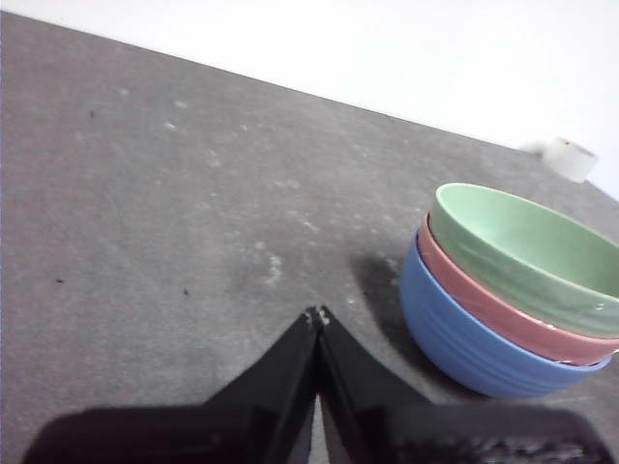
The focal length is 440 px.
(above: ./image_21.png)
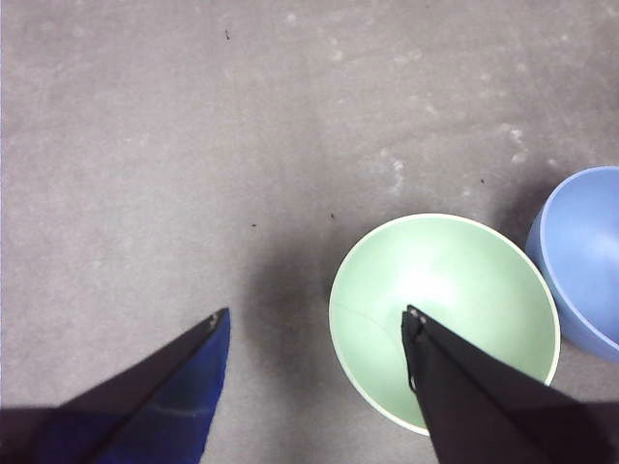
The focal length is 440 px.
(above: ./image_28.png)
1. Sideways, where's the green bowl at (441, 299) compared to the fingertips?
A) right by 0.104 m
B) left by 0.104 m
A) right by 0.104 m
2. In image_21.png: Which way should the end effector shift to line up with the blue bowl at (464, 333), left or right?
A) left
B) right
B) right
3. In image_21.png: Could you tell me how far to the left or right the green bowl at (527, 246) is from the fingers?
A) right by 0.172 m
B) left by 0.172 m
A) right by 0.172 m
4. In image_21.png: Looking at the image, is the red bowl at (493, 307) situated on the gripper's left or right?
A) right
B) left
A) right
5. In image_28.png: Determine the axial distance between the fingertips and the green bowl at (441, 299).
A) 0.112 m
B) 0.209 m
B) 0.209 m
